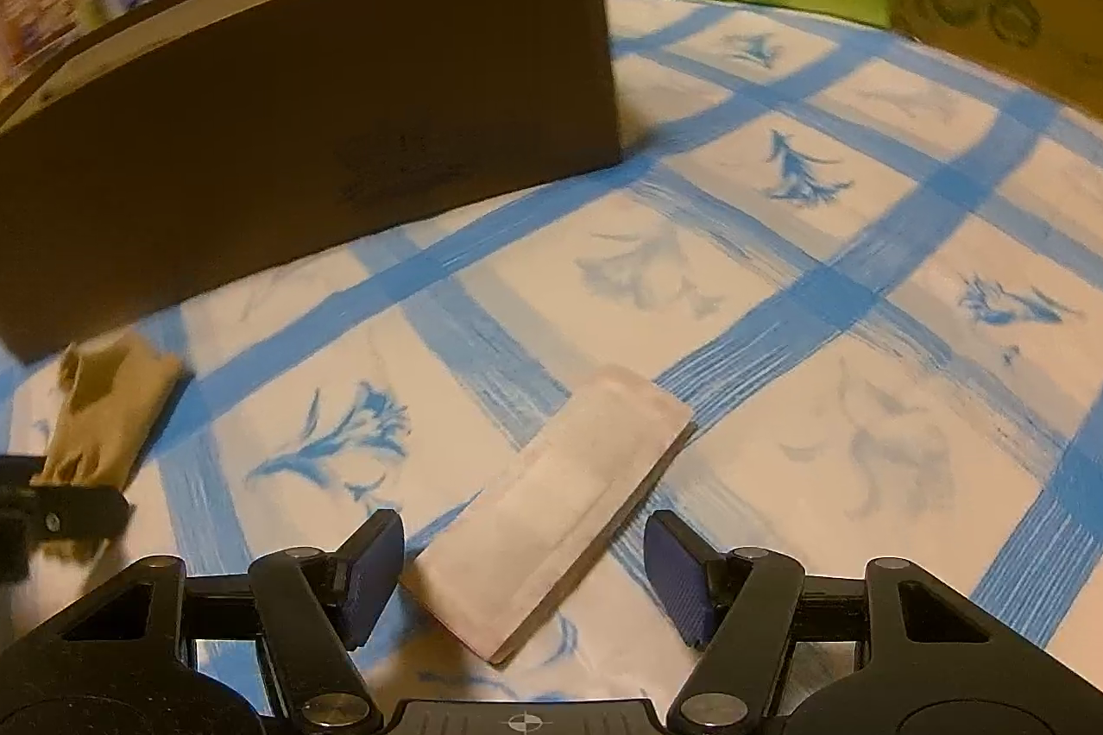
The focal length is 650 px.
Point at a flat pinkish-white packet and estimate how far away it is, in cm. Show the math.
Pixel: (578, 489)
Edge pixels: (510, 465), (602, 549)
Size in the image = √((602 − 510)² + (549 − 465)²) = 125 px
Actual size ≈ 3.1 cm
Distance = focal length × actual size ÷ size in the image = 650 × 3.1 ÷ 125 = 16.1 cm
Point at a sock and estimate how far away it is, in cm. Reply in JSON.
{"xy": [112, 403], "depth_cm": 21.6}
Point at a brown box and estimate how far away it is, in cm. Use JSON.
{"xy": [285, 161], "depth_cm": 24.8}
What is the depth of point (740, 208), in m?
0.25
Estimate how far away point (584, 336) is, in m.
0.22
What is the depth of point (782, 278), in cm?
22.0
